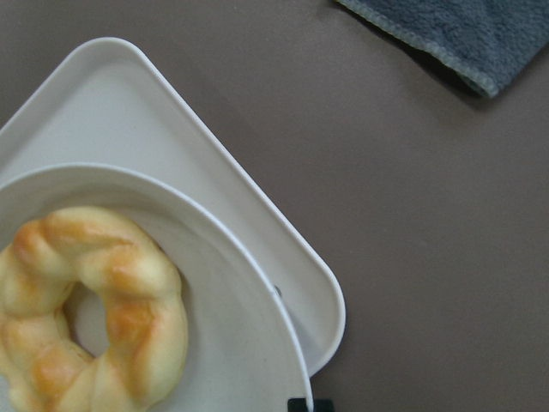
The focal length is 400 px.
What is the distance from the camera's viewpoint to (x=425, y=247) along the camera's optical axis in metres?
0.196

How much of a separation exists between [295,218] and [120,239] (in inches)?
3.45

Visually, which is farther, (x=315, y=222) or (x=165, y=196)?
(x=315, y=222)

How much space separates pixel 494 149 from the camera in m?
0.191

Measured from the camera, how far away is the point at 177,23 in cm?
23.3

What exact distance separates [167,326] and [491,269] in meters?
0.154

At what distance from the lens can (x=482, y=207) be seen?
0.191 metres

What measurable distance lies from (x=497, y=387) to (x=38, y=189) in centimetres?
23.2

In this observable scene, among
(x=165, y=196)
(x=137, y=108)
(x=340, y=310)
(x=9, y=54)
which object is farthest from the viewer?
(x=9, y=54)

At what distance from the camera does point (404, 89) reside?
0.202m

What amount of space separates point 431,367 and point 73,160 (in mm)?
232

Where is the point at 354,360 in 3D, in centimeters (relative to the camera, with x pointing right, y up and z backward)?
(4.0, -7.9, -20.2)

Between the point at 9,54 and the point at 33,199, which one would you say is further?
the point at 9,54

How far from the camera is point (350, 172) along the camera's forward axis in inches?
8.12

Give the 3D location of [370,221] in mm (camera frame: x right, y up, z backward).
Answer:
(48, -8, -203)

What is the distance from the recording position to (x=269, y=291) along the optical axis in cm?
17.2

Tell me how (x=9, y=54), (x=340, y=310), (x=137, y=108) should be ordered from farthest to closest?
(x=9, y=54) → (x=137, y=108) → (x=340, y=310)

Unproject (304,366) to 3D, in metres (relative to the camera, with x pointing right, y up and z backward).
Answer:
(0.012, -0.068, -0.166)

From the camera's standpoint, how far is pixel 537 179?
0.186 metres

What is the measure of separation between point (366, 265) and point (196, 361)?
0.099m

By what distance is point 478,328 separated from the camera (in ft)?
0.621

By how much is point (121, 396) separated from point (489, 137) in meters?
0.210

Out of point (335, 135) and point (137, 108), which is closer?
point (335, 135)
